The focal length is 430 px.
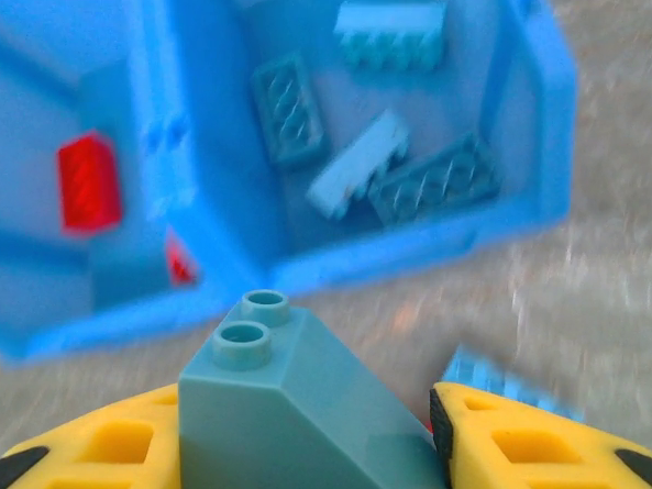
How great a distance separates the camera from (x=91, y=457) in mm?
66

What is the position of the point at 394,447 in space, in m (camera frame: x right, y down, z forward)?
(0.013, 0.039, 0.083)

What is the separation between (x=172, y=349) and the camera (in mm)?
282

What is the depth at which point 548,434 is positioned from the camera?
69 mm

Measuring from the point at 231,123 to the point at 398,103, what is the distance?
0.109 meters

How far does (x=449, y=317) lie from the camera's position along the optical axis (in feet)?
0.791

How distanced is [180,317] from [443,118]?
7.47 inches

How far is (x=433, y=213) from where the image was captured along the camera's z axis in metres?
0.231

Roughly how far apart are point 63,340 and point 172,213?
0.125m

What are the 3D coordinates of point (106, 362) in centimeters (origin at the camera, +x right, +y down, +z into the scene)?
(-15.0, 8.0, 29.3)

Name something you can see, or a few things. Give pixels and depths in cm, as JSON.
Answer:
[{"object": "pale blue sloped brick", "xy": [269, 386], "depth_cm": 7.0}, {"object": "bright blue bin", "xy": [412, 259], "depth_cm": 20.6}]

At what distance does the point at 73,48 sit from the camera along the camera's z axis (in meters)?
0.313

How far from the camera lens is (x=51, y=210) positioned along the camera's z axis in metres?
0.292

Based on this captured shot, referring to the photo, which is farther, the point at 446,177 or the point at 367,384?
the point at 446,177

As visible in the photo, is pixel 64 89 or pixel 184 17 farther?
pixel 64 89

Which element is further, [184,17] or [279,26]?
[279,26]

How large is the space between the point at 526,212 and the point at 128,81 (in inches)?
12.03

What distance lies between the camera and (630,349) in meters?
0.215
